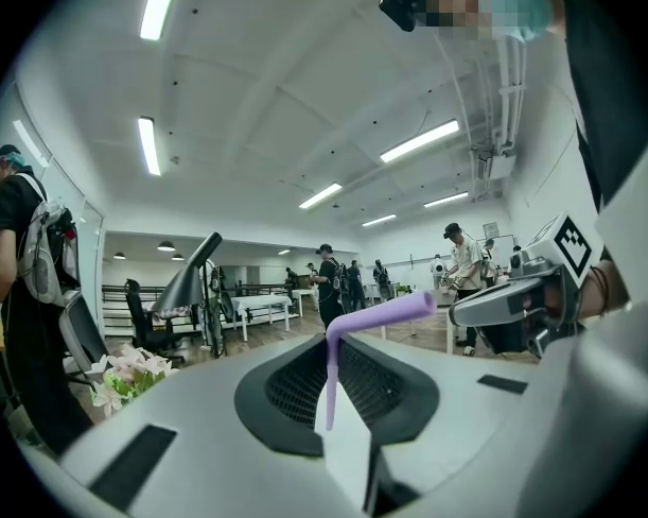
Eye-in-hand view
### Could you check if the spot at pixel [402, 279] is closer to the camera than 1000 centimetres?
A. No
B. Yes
B. Yes

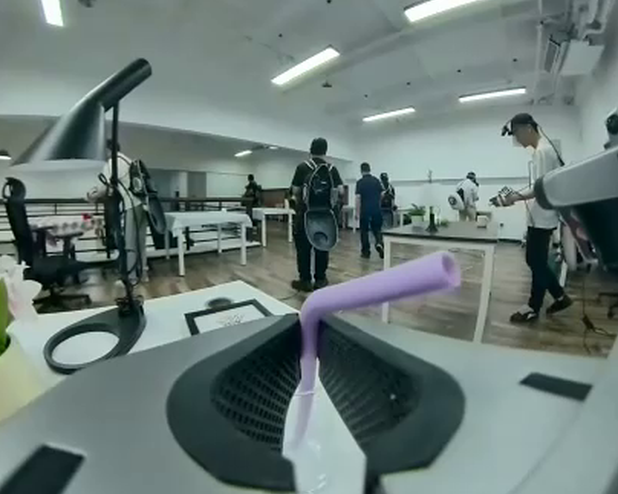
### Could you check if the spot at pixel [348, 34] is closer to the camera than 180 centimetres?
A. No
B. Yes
A. No

